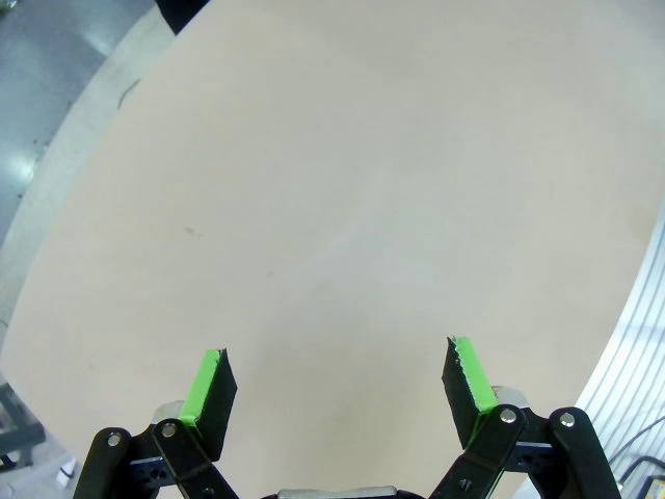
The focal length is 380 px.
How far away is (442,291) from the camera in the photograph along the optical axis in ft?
1.108

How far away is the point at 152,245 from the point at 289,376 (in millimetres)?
189

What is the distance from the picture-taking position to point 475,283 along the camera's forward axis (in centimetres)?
33.7

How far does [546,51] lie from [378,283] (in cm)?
35.0

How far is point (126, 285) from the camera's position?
1.152 feet

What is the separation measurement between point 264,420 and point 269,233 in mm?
179

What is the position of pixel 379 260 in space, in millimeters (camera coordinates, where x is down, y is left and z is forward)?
(5, -44, 343)

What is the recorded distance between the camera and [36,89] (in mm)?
1340

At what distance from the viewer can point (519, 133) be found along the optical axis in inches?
13.77

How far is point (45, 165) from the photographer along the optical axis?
127.3 cm

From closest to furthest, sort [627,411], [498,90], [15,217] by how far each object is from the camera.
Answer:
[498,90], [627,411], [15,217]

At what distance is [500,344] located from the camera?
33.0 cm

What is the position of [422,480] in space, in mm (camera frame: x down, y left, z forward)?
(223, -89, 319)

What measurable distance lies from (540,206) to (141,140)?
43.0cm

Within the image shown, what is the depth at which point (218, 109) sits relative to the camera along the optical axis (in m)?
0.366

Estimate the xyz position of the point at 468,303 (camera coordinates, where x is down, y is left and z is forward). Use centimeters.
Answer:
(4.5, -12.7, 33.5)

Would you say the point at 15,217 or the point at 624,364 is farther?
the point at 15,217

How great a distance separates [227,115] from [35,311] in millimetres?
329

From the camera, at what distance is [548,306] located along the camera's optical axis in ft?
1.086

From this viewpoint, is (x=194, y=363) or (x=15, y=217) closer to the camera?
(x=194, y=363)

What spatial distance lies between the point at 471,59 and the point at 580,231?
0.221 meters

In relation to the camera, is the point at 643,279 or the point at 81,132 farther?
the point at 81,132

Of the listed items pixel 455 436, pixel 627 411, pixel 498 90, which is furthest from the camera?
pixel 627 411
